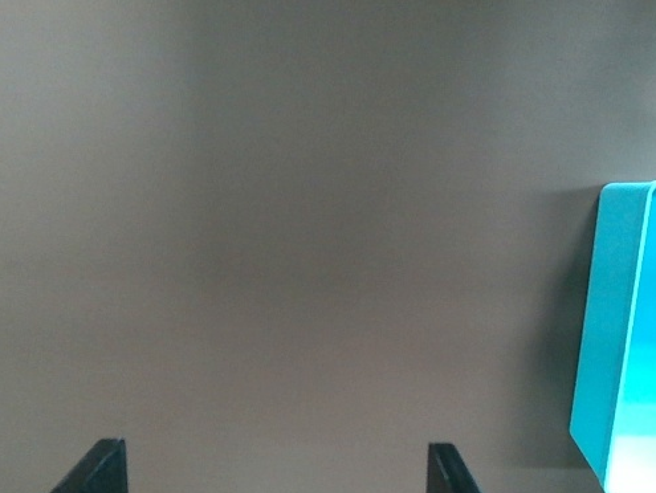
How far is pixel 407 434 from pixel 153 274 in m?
0.315

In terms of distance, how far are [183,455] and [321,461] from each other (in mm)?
151

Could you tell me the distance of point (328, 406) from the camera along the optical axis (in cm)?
53.8

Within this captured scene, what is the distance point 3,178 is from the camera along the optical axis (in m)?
0.482

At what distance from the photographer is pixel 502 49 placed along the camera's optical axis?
463 mm

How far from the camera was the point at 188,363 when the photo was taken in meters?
0.523

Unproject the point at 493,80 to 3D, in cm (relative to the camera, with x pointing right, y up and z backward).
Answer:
(14.8, 14.9, -46.8)

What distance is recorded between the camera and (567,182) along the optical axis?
19.23 inches

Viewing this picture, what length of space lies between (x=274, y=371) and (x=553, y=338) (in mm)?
288

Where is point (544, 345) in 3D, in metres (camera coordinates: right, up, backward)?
(0.221, -0.102, -0.526)

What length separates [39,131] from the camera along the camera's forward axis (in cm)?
47.2

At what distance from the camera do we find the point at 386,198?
49.0 cm

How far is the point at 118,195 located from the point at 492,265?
1.208 feet

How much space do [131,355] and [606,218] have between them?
0.481 metres

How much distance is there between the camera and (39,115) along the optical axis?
469 millimetres

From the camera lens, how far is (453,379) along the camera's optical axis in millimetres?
533

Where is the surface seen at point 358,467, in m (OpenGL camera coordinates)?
(0.033, -0.243, -0.554)

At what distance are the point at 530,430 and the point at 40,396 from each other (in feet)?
1.726
